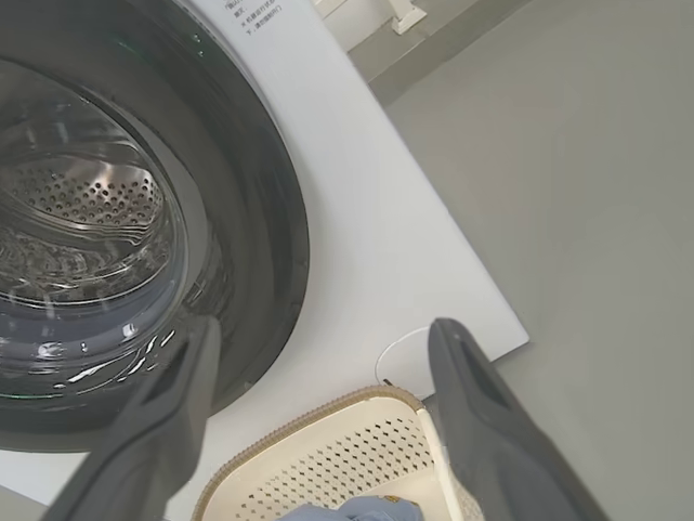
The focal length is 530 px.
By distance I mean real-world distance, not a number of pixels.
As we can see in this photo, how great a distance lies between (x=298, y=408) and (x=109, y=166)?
0.322 metres

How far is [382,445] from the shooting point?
56.7 centimetres

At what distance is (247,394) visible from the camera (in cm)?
56.0

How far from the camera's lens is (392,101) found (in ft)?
4.031

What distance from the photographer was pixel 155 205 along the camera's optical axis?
1.512 ft

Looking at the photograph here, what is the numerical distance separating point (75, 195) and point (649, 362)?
558mm

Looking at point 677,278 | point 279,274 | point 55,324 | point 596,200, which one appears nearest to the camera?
point 279,274

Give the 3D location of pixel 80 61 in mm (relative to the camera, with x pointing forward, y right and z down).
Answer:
(324, -166, -123)

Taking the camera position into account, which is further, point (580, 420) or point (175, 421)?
point (580, 420)

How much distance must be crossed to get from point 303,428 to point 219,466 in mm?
145

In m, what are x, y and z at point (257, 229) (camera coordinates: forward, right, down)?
(0.399, -0.069, -0.024)

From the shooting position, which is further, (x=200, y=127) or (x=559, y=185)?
(x=559, y=185)

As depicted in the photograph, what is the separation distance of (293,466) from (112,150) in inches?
14.84

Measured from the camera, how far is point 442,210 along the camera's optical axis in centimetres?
47.6

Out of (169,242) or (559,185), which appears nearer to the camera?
(169,242)

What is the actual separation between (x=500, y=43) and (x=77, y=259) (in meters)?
0.954

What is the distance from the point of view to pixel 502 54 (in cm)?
108.7

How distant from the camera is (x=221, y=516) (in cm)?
56.0

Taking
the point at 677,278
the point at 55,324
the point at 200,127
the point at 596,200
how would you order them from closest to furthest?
the point at 200,127 → the point at 55,324 → the point at 677,278 → the point at 596,200

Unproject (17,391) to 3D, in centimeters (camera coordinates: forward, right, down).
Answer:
(48.0, -31.6, 12.5)

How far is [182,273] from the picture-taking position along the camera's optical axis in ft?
1.536

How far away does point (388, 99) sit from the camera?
122.0 centimetres

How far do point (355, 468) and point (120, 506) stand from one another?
55.8 centimetres
